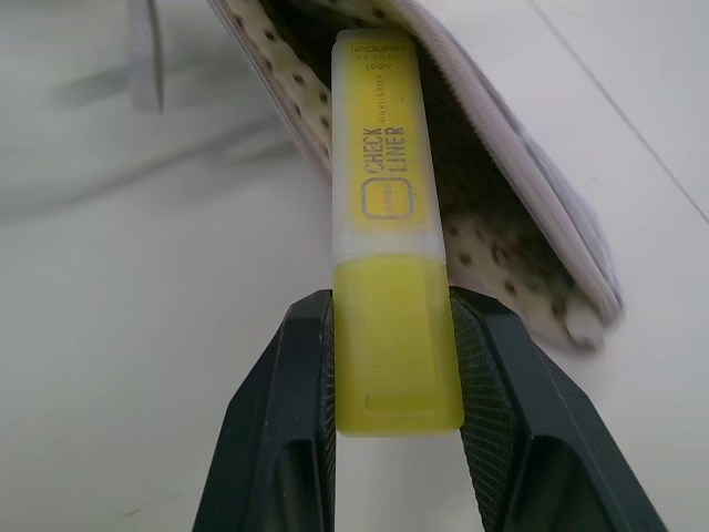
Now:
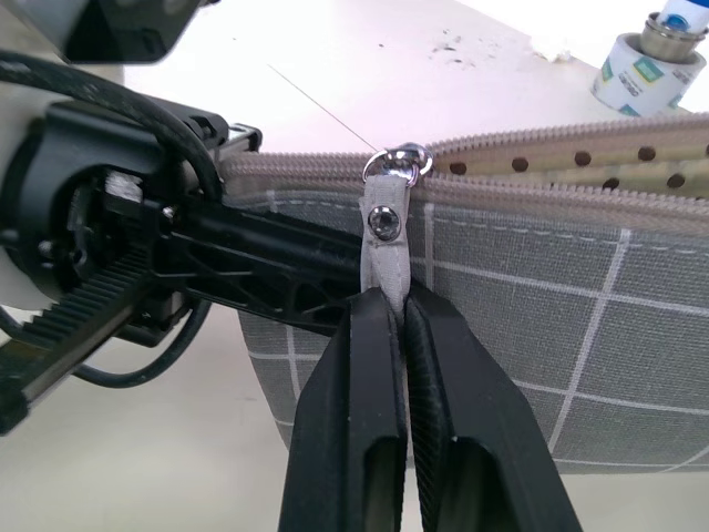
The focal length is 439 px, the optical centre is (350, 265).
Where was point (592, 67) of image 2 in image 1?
out of view
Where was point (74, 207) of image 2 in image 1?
out of view
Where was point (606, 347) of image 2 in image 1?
out of view
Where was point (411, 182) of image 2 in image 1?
out of view
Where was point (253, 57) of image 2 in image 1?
out of view
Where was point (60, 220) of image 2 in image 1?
out of view
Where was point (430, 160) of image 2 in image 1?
out of view
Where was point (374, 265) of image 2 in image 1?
moved
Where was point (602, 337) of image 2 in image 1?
out of view
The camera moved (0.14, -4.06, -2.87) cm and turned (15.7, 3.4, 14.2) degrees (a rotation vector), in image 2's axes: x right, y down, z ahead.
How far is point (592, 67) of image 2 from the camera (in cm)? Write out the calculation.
Same point in image 1: out of view, so can't triangulate
Depth by eye ≈ 56.9 cm
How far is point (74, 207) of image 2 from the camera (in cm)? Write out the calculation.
Same point in image 1: out of view, so can't triangulate
Depth by eye ≈ 10.2 cm
